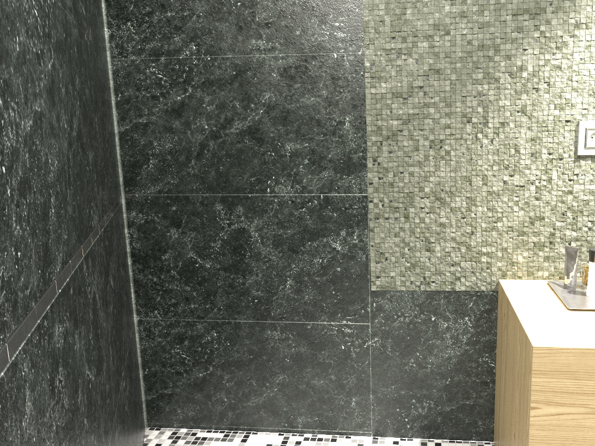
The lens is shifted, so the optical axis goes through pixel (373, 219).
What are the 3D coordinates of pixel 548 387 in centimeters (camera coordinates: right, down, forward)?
(50, 48, 145)

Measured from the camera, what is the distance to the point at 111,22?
2016 millimetres

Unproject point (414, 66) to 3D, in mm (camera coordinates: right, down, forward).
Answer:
(157, -584, 1939)

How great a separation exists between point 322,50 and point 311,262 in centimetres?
85

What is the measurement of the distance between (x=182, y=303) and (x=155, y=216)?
0.39 metres

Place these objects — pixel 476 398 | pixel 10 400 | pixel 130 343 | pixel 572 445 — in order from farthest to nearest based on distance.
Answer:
pixel 476 398, pixel 130 343, pixel 572 445, pixel 10 400

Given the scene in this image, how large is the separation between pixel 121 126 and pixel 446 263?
1.45 meters

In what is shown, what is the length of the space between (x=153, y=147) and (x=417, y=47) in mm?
1143

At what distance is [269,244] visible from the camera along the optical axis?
6.96 feet

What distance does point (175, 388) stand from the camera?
2279mm

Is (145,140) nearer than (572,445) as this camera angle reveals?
No

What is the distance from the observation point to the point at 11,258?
0.69 meters

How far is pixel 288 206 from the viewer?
6.83ft

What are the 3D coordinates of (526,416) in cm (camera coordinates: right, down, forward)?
(45, 59, 151)

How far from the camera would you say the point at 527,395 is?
1.49 metres

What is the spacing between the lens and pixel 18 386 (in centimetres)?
67

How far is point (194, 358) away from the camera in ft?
7.36

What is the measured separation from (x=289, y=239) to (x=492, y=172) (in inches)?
34.1

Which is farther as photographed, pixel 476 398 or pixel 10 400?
pixel 476 398

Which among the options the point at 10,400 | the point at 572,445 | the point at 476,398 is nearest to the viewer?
the point at 10,400

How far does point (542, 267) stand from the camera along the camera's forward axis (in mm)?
2027

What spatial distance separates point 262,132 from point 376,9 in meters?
0.65
